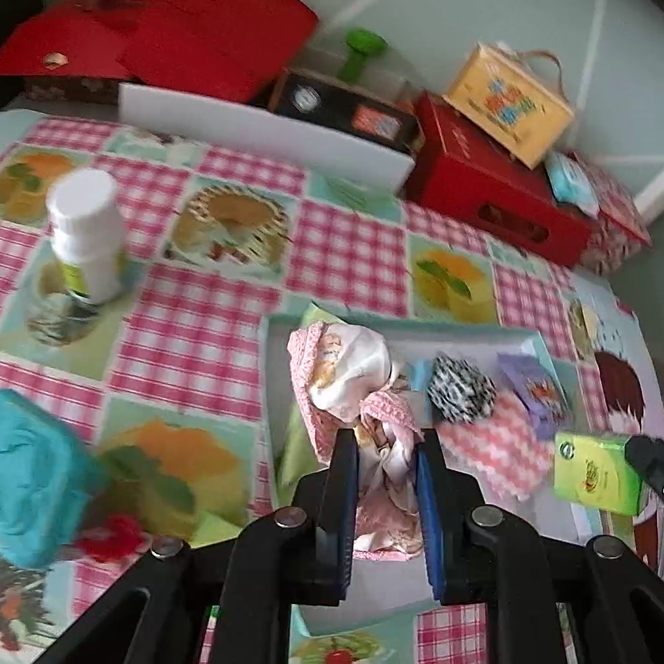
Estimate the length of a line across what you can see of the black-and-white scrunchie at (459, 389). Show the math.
True span ≈ 5.6 cm
Opposite edges: (427, 383), (494, 400)
Span in pixels = √((494 - 427)² + (400 - 383)²) = 69 px
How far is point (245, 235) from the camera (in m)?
0.357
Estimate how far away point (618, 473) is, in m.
0.189
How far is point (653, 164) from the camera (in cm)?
73.3
